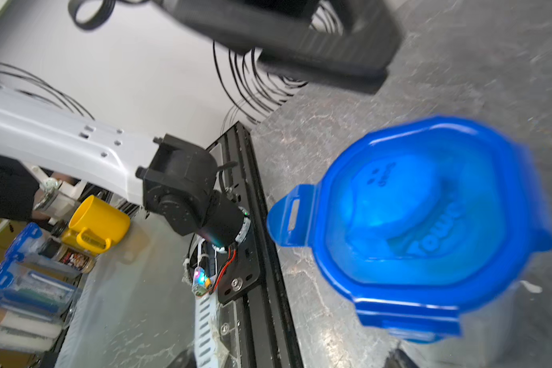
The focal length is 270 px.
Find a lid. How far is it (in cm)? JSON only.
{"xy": [423, 220], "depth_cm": 10.2}
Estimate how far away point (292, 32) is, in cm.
9.6
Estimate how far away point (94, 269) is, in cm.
65.4
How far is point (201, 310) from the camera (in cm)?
35.9
